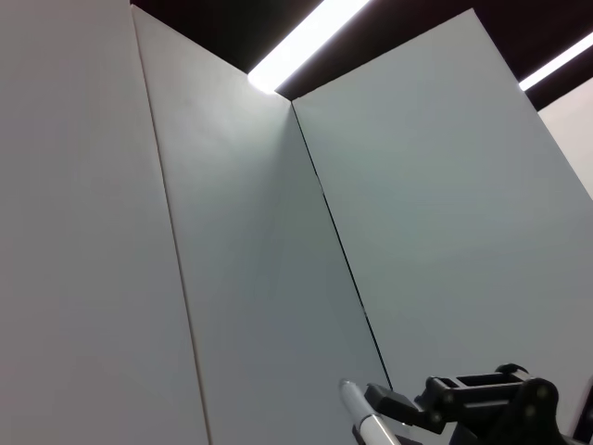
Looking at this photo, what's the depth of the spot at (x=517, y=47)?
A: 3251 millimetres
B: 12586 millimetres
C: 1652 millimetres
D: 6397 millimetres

A

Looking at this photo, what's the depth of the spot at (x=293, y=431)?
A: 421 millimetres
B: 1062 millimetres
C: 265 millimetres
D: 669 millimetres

D

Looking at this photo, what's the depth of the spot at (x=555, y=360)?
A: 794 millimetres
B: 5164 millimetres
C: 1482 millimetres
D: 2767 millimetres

A

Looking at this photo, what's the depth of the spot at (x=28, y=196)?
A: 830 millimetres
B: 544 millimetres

B

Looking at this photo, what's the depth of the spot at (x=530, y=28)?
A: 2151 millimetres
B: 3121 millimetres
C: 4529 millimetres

B

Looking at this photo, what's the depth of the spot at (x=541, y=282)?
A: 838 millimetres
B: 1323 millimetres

A

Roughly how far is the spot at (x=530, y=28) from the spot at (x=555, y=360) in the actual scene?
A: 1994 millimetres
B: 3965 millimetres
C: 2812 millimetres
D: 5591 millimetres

C

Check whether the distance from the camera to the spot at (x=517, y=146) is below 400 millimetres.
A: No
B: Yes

A

